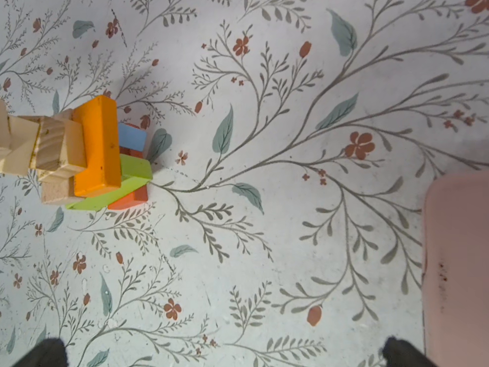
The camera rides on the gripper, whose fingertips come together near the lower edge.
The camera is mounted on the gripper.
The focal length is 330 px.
From the jaws, how far left or right is the tower at (84, 153), in centimeters? No need to be exact. Answer in a sentence.
The TCP must translate sideways to align with the tower at (84, 153), by 9 cm left.
camera to the tower at (84, 153) distance pls
[centimeters] No need to be exact. Answer in a sentence.
From where the picture was taken, the tower at (84, 153) is about 21 cm away.
